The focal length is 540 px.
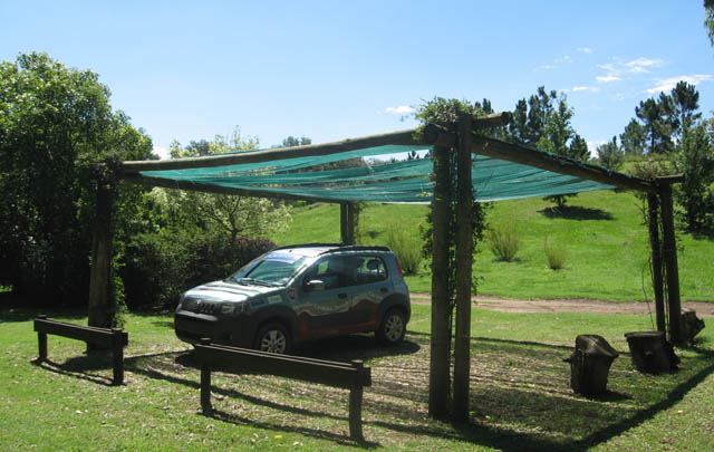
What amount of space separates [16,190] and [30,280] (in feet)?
9.72

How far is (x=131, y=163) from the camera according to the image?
9148 millimetres

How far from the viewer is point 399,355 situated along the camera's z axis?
9305 mm

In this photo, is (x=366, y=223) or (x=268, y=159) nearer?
(x=268, y=159)

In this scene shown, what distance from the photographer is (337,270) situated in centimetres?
945

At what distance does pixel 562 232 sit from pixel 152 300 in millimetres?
24002

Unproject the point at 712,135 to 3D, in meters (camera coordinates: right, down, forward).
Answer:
(18.79, -4.78, 28.47)

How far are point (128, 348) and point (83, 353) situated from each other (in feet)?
2.65

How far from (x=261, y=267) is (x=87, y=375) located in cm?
319

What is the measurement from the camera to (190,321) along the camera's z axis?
8.29 meters

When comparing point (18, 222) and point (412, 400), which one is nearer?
point (412, 400)

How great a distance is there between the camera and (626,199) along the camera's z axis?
4000 centimetres

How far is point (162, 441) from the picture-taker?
15.7ft

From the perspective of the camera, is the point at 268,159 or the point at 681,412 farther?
the point at 268,159

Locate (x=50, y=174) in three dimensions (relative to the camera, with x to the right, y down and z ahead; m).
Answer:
(-9.31, -1.56, 16.38)

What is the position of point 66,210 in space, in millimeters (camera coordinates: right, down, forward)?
(-8831, -475, 16359)

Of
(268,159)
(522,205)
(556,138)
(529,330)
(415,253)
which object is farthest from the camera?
(522,205)

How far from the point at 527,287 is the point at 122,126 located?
15235 millimetres

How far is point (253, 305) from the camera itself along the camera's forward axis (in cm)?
805

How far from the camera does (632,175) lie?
31.3 feet

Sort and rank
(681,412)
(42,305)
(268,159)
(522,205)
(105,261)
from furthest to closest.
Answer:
(522,205) → (42,305) → (105,261) → (268,159) → (681,412)

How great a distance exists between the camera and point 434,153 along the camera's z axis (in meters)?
5.82

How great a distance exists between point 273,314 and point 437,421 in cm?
342
